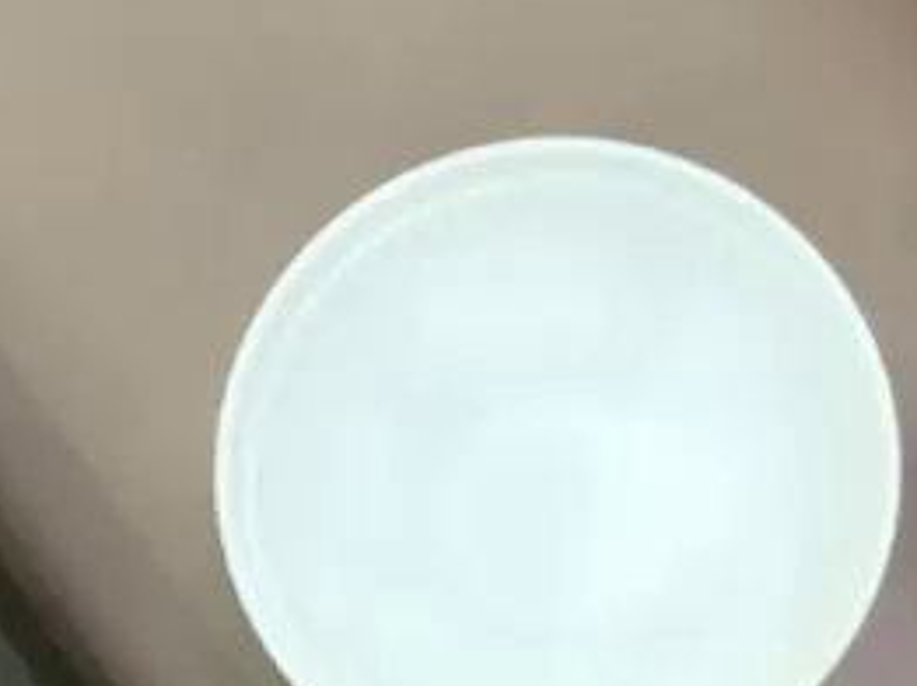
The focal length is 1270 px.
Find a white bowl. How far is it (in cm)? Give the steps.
Position in the image: (558, 421)
Edge pixels: (218, 470), (897, 470)
Size in pixels = 897 − 218 = 679 px
True size ≈ 10.9 cm
Distance from the camera = focal length × true size / size in pixels = 1270 × 10.9 / 679 = 20.4 cm
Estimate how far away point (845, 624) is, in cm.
18.5
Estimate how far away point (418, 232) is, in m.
0.212
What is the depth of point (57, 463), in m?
0.266
